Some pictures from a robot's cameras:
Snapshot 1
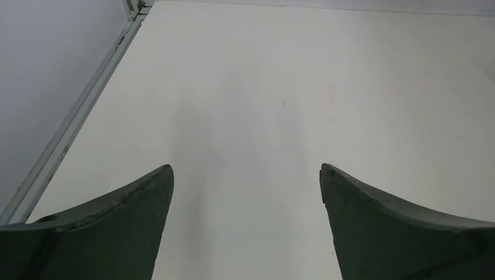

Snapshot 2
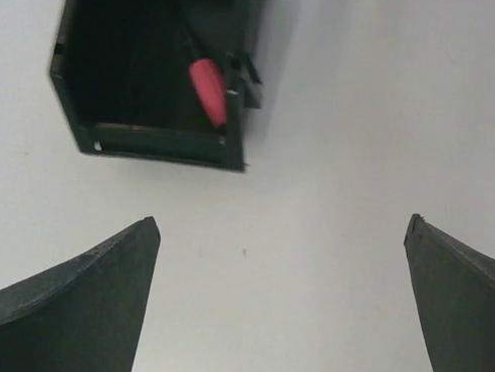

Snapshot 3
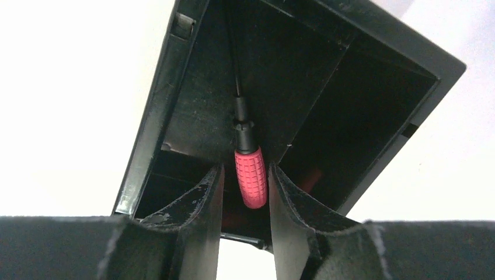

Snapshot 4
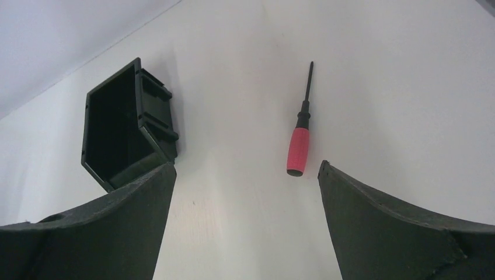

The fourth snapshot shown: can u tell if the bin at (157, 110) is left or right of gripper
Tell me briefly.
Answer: My answer: left.
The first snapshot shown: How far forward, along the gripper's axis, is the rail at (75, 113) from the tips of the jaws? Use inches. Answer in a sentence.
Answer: I'd say 6.6 inches.
